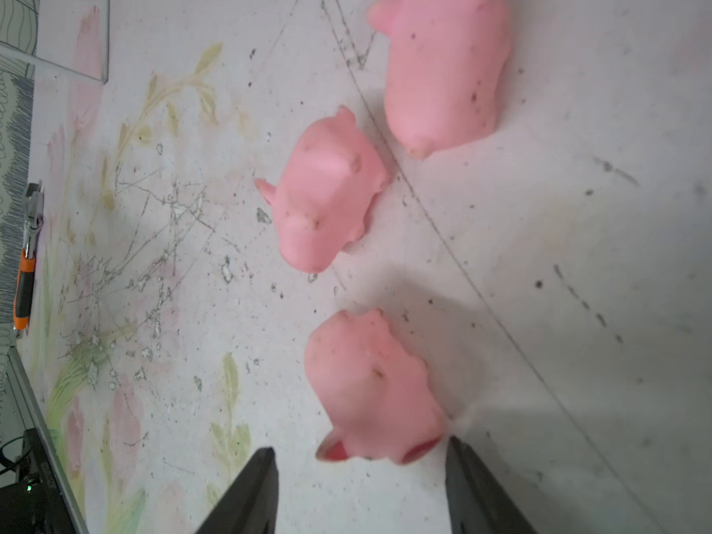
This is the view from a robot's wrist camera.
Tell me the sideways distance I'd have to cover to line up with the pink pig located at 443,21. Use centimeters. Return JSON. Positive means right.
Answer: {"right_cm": 1.9}
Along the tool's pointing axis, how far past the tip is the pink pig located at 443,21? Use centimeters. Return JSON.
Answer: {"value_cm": 3.4}
